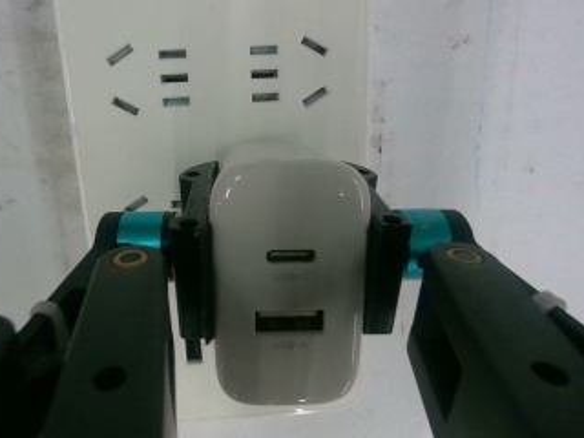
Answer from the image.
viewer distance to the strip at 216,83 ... 11.2 cm
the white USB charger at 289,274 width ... 3.2 cm
